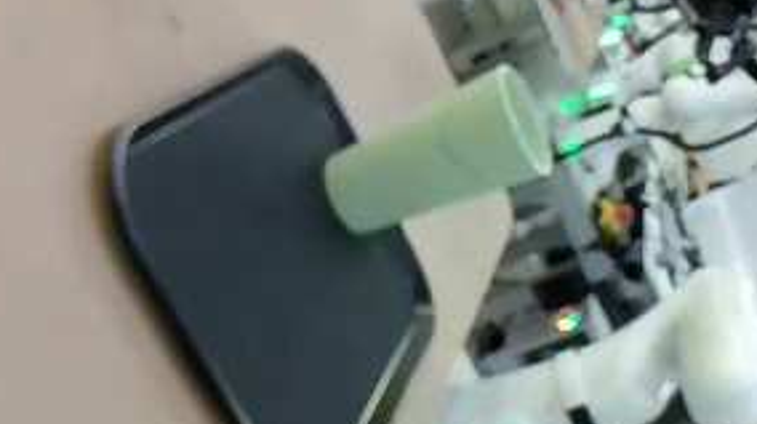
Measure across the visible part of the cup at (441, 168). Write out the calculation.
Actual size ≈ 6.9 cm
Edge pixels: (416, 118), (458, 201)
Apparent size = sqrt((458 - 416)^2 + (201 - 118)^2) = 93 px
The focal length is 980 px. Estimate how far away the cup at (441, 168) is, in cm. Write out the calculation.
Depth = focal length * actual size / apparent size = 980 * 6.9 / 93 = 72.7 cm
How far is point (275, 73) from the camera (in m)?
0.721
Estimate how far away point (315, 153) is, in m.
0.735
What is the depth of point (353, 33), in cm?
91.0
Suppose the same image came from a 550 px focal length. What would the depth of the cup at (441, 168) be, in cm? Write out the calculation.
Depth = focal length * actual size / apparent size = 550 * 6.9 / 93 = 40.8 cm
